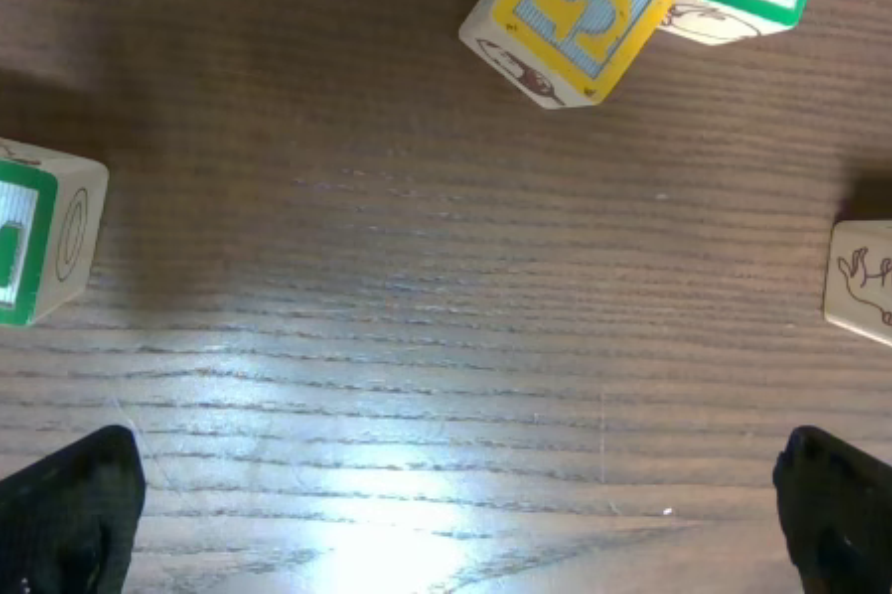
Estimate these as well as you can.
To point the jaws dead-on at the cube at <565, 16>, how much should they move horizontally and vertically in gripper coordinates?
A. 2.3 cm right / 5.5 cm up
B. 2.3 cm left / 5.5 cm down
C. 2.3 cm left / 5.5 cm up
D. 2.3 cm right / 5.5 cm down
A
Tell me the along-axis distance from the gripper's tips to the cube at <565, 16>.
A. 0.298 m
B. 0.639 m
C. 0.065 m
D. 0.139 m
C
